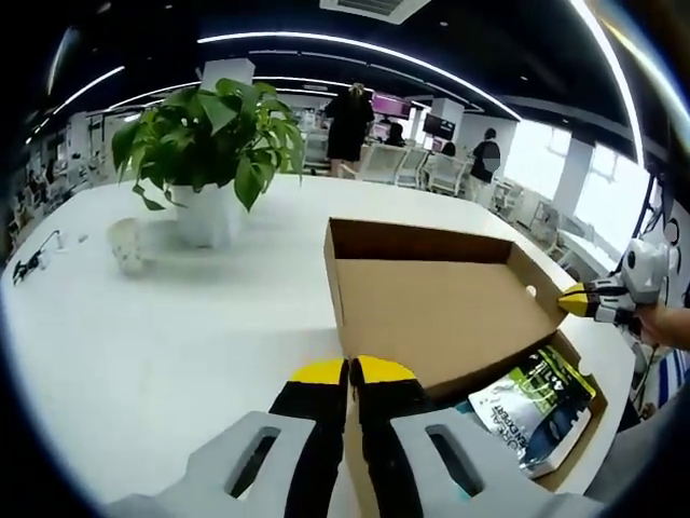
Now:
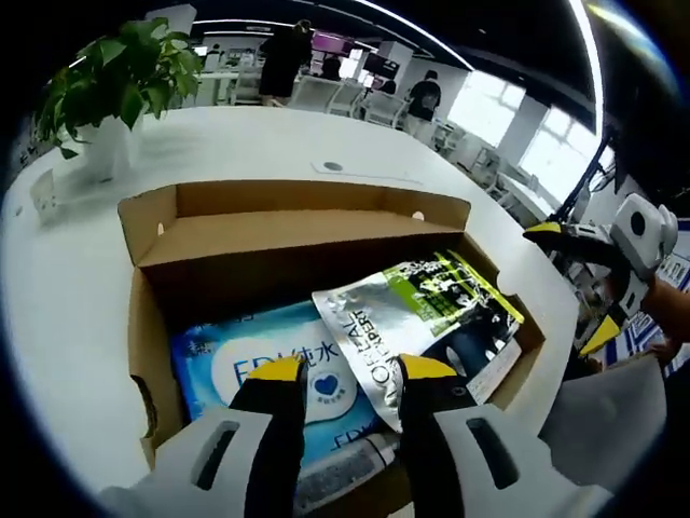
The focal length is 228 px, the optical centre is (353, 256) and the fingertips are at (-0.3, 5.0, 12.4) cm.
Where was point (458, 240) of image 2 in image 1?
[553, 336]
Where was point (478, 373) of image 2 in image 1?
[564, 437]
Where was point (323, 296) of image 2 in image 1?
[475, 395]
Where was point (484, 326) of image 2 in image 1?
[571, 403]
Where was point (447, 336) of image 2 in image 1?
[550, 414]
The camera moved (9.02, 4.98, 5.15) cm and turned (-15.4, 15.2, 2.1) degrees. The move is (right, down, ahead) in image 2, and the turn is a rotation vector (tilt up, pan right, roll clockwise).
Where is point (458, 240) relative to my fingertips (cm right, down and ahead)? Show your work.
Same point in image 1: (553, 336)
Lens distortion: too large to triangulate
Estimated depth ~ 23.2 cm
Right of the camera ~ 11.6 cm
Down from the camera ~ -1.8 cm
Offset = (right, down, depth) - fingertips = (11.6, -1.8, 23.2) - (-0.3, 5.0, 12.4) = (11.9, -6.8, 10.8) cm
Is that point where the fingertips would close? no
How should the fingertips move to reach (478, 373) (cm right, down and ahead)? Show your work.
Same point in image 1: (564, 437)
Lens distortion: too large to triangulate
Estimated depth ~ 13.3 cm
Right of the camera ~ 9.2 cm
Down from the camera ~ 8.6 cm
Offset = (right, down, depth) - fingertips = (9.2, 8.6, 13.3) - (-0.3, 5.0, 12.4) = (9.5, 3.6, 0.9) cm
Is that point where the fingertips would close? no
